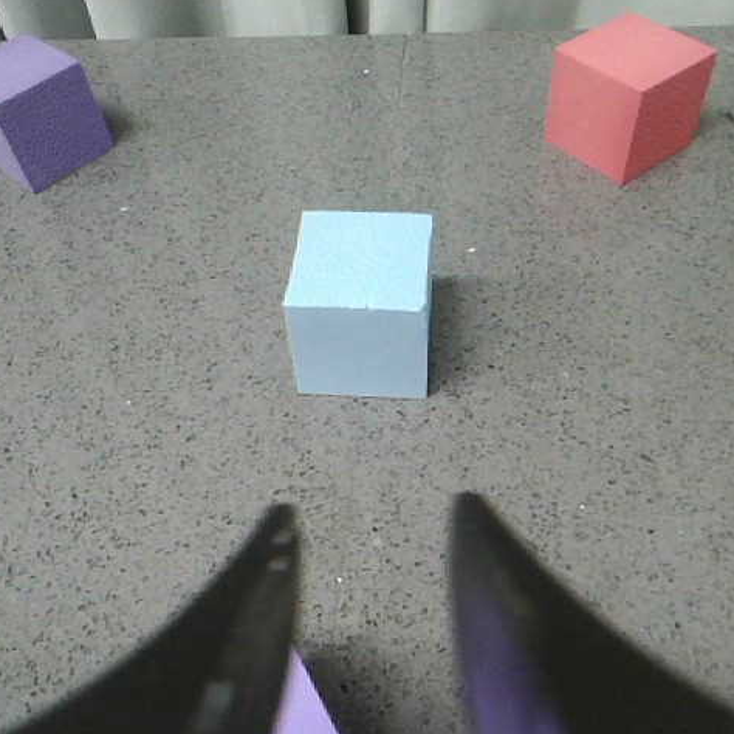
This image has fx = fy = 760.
Which edge should a side-to-side scan start from, right or left, if the purple cube located at [25, 101] is meant to come after the pink cube located at [631, 79]?

right

If the pink cube located at [631, 79] must leave the photo by the nearest side, which way does it travel, left or right?

right

